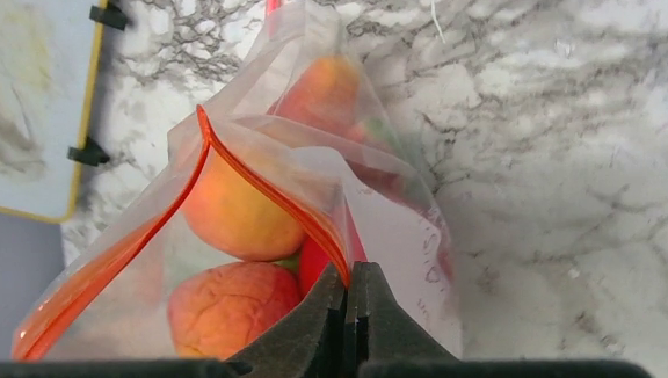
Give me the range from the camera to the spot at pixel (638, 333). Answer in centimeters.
24.9
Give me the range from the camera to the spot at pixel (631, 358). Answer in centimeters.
25.3
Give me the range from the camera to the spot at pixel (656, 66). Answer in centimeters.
23.5
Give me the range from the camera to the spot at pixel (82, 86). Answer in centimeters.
52.4
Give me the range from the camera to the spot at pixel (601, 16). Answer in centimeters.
24.9
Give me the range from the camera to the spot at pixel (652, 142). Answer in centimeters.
23.9
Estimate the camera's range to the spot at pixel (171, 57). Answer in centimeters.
47.6
